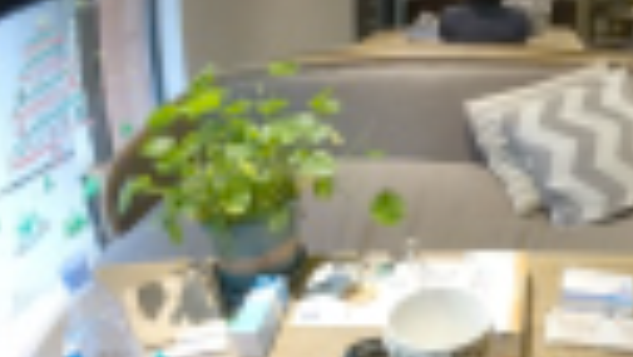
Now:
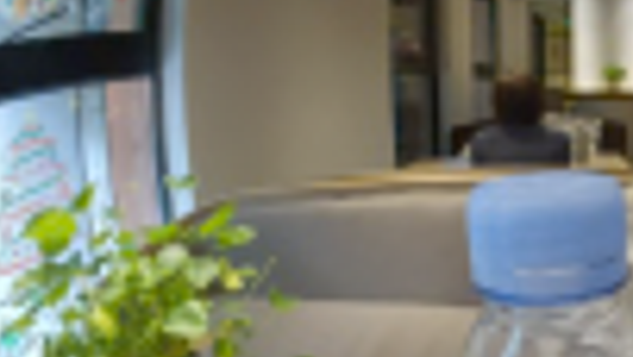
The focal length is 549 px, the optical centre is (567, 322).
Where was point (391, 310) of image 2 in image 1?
[378, 165]
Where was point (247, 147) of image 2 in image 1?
[230, 26]
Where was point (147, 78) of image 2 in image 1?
out of view
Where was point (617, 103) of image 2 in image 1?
out of view
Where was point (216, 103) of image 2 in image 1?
out of view
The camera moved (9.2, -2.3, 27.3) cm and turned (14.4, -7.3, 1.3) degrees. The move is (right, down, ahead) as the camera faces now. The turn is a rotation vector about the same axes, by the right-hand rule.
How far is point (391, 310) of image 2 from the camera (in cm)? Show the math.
Same point in image 1: (378, 165)
Lens distortion: too large to triangulate
Depth by eye: about 140.7 cm
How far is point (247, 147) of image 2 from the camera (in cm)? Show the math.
Same point in image 1: (230, 26)
Lens distortion: too large to triangulate
Depth by eye: about 182.4 cm
